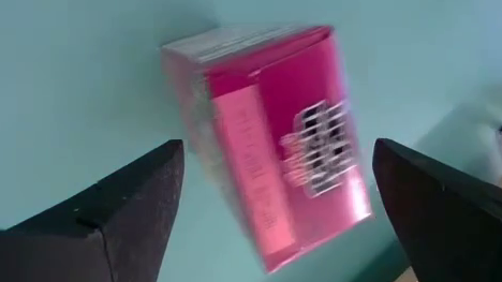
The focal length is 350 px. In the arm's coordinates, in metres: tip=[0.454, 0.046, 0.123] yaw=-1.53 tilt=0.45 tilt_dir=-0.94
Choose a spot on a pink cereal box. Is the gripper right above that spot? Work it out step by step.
Pink cereal box: pixel (267, 137)
Where the gripper would land: (282, 156)
Gap right in the picture ≈ -0.005 m
Gap up in the picture ≈ 0.006 m
Picture right, in the arm's axes = (cos(yaw), sin(yaw)) = (cos(-1.53), sin(-1.53)) = (0.041, -0.999)
Picture up, in the arm's axes = (-sin(yaw), cos(yaw)) = (0.999, 0.041)
Move = gap right × picture right + gap up × picture up = -0.005 × (0.041, -0.999) + 0.006 × (0.999, 0.041) = (0.006, 0.005) m
Goal = tip + move = (0.454, 0.046) + (0.006, 0.005) = (0.460, 0.051) m
Length of the move = √(0.006² + 0.005²) = 0.008 m
Lined up (within 0.02 m)? 0.008 < 0.02, so yes
